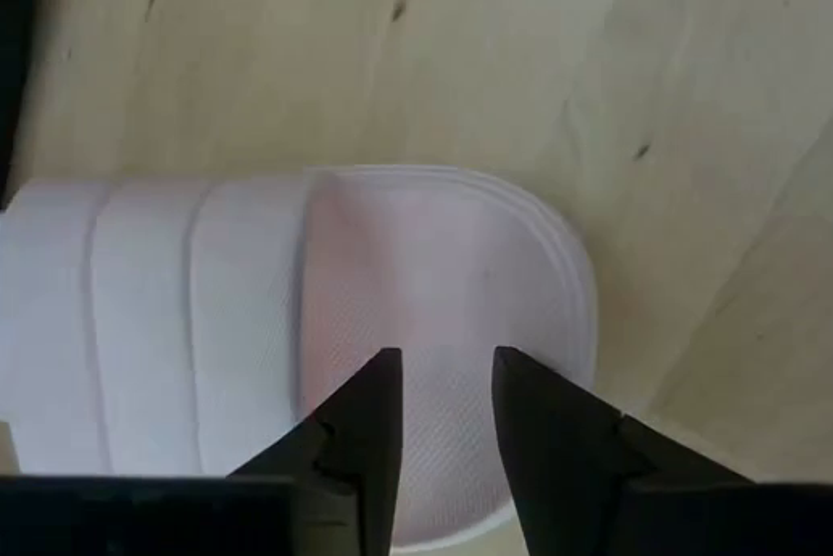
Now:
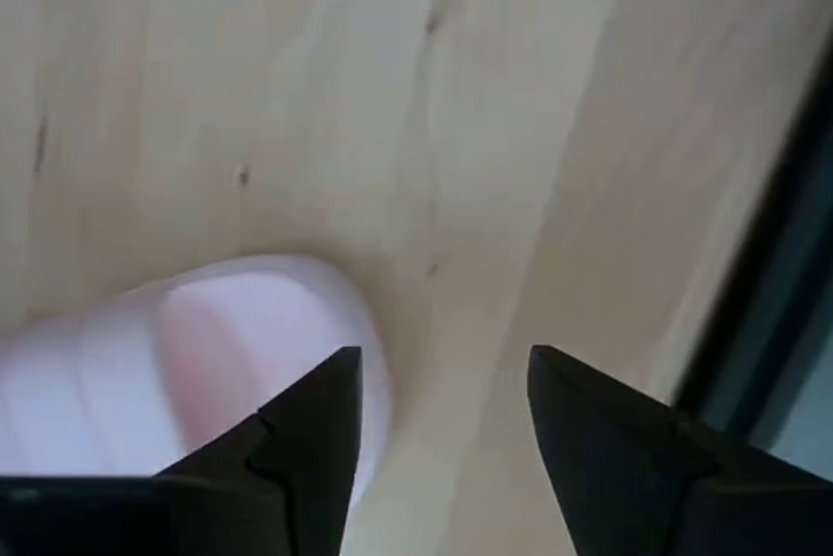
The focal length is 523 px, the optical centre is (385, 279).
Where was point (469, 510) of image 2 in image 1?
hidden
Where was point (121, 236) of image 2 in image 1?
[233, 82]
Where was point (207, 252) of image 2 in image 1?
[332, 107]
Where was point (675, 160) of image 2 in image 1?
out of view
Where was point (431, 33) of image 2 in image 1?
out of view
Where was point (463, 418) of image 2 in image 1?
[640, 368]
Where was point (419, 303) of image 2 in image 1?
[609, 198]
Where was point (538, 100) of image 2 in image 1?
out of view
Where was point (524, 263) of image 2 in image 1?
[788, 152]
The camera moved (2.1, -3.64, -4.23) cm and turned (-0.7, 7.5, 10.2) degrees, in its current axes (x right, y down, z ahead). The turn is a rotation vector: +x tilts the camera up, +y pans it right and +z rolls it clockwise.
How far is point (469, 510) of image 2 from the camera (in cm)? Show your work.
In image 1: hidden, so can't triangulate
Estimated depth: about 18.0 cm
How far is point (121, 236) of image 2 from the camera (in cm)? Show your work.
In image 1: (233, 82)
Lens distortion: small
With the camera's turn undone = (233, 82) rotated by (0.7, -7.5, -10.2) degrees = (119, 102)
Disparity in y = 102 - 236 = -134 px
Pixels from centre = 102 - 279 = -177 px
Depth = (focal length * move down - pixels from centre * move ahead) / disparity = (523 * (-3.64) - (-177) * (-4.23)) / (-134) = (-1903.72 - 748.71) / (-134) = -2652.43 / (-134) = 19.8 cm
